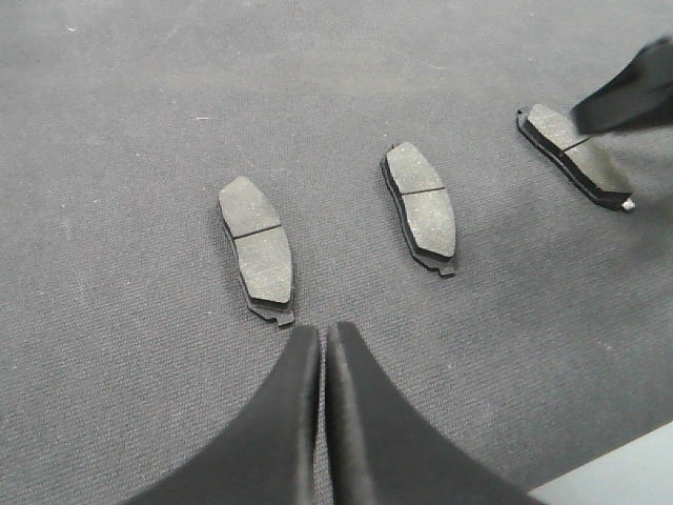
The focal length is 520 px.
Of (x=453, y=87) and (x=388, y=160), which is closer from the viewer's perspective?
(x=388, y=160)

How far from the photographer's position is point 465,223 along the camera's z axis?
0.360 metres

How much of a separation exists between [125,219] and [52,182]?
0.062 m

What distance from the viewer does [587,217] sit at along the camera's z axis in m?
0.371

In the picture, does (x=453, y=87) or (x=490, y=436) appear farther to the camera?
(x=453, y=87)

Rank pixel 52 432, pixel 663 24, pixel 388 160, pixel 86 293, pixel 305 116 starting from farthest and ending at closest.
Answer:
pixel 663 24 → pixel 305 116 → pixel 388 160 → pixel 86 293 → pixel 52 432

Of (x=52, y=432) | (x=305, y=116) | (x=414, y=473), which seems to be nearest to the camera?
(x=414, y=473)

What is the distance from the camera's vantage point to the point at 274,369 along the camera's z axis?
10.0cm

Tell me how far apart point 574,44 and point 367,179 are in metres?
0.272

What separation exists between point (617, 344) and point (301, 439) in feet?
0.992

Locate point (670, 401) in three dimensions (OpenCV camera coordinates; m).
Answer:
(0.199, 0.098, 0.300)

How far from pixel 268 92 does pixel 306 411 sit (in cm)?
37.0

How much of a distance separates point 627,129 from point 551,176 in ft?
0.280

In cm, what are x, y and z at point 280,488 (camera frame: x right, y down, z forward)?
(-0.5, 3.1, 6.4)

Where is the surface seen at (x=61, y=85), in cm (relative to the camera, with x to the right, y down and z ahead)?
(-20.7, -11.5, 41.3)

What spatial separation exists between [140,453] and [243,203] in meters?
0.156

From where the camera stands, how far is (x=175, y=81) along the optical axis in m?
0.425

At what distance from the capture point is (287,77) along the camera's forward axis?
437 mm

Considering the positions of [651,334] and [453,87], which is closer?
[651,334]

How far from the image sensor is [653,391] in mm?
302

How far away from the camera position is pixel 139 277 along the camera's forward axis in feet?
1.047

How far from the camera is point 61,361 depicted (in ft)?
0.942

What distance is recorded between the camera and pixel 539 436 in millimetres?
284
